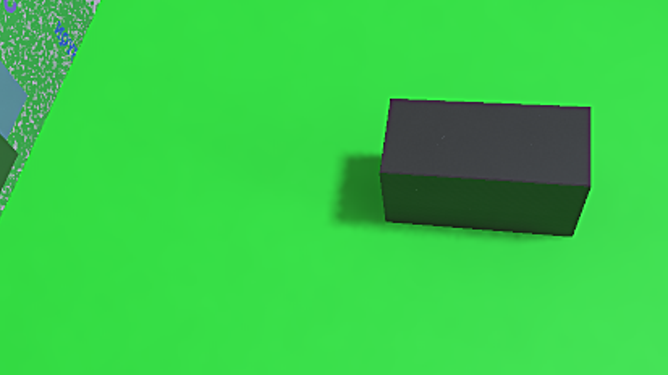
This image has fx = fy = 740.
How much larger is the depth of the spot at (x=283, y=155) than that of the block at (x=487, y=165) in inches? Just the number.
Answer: 2.0
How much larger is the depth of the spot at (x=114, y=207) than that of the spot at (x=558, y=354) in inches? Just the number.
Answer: 1.8
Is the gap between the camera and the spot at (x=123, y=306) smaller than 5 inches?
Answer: no
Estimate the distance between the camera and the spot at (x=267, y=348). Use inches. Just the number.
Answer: 9.4
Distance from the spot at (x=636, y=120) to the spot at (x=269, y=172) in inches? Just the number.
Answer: 5.2
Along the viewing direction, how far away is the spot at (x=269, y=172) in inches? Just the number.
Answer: 10.7
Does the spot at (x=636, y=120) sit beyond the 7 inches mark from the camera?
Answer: yes
